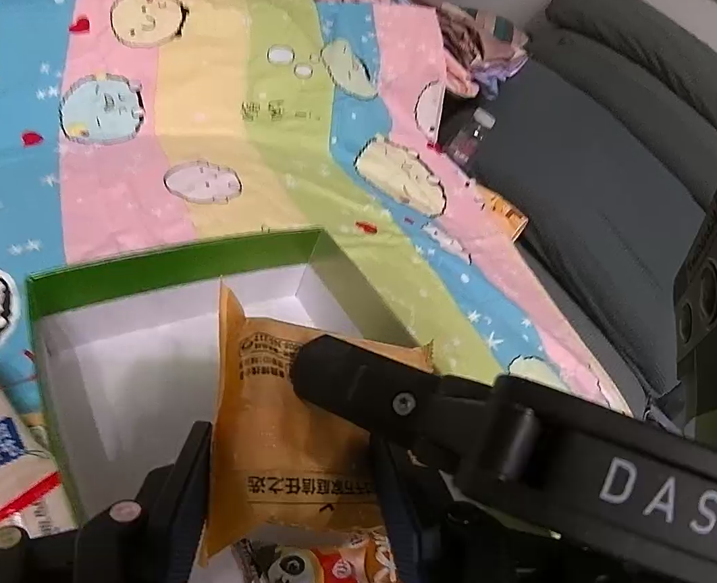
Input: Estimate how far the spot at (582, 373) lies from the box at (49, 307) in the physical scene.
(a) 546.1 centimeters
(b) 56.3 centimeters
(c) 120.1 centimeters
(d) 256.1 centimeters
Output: b
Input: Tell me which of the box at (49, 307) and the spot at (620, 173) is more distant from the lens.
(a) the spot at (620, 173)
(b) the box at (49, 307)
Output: a
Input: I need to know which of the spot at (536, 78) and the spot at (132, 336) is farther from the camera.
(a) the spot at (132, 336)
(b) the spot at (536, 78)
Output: b
